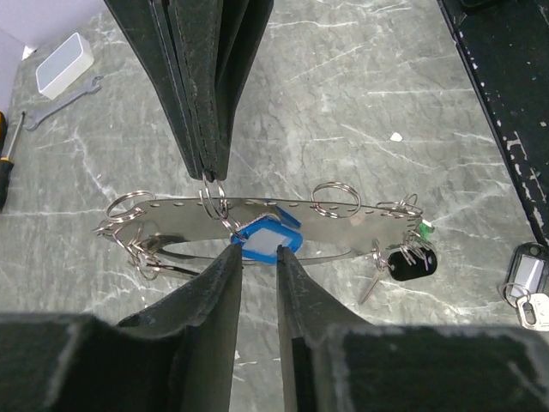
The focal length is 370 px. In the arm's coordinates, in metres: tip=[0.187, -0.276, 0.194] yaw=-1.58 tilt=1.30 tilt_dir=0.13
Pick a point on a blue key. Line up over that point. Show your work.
Blue key: at (263, 240)
Spot straight below the gripper: (366, 305)
Gap right in the picture ≈ -0.005 m
Gap up in the picture ≈ 0.009 m
Picture right, in the arm's axes = (cos(yaw), sin(yaw)) = (cos(-1.58), sin(-1.58)) = (-0.009, -1.000)
Picture up, in the arm's axes = (-sin(yaw), cos(yaw)) = (1.000, -0.009)
Move = gap right · picture right + gap up · picture up = -0.005 · (-0.009, -1.000) + 0.009 · (1.000, -0.009) = (0.009, 0.005) m
New position = tip + move = (0.187, -0.276) + (0.009, 0.005) = (0.196, -0.271) m
Distance to move = √(0.009² + 0.005²) = 0.010 m
Lined up already (within 0.02 m)? 0.010 < 0.02, so yes
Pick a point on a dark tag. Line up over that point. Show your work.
Dark tag: at (531, 275)
Spot straight below the gripper: (366, 305)
Gap right in the picture ≈ 0.117 m
Gap up in the picture ≈ 0.015 m
Picture right, in the arm's axes = (cos(yaw), sin(yaw)) = (cos(-1.58), sin(-1.58)) = (-0.009, -1.000)
Picture up, in the arm's axes = (-sin(yaw), cos(yaw)) = (1.000, -0.009)
Move = gap right · picture right + gap up · picture up = 0.117 · (-0.009, -1.000) + 0.015 · (1.000, -0.009) = (0.014, -0.117) m
New position = tip + move = (0.187, -0.276) + (0.014, -0.117) = (0.201, -0.393) m
Distance to move = √(0.014² + (-0.117)²) = 0.118 m
Lined up already (within 0.02 m)? 0.118 ≥ 0.02, so no
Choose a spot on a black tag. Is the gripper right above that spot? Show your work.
Black tag: at (404, 266)
Spot straight below the gripper: (366, 305)
Gap right in the picture ≈ 0.033 m
Gap up in the picture ≈ 0.028 m
Picture right, in the arm's axes = (cos(yaw), sin(yaw)) = (cos(-1.58), sin(-1.58)) = (-0.009, -1.000)
Picture up, in the arm's axes = (-sin(yaw), cos(yaw)) = (1.000, -0.009)
Move = gap right · picture right + gap up · picture up = 0.033 · (-0.009, -1.000) + 0.028 · (1.000, -0.009) = (0.028, -0.033) m
New position = tip + move = (0.187, -0.276) + (0.028, -0.033) = (0.215, -0.309) m
Distance to move = √(0.028² + (-0.033)²) = 0.043 m
Lined up (within 0.02 m)? 0.043 ≥ 0.02, so no
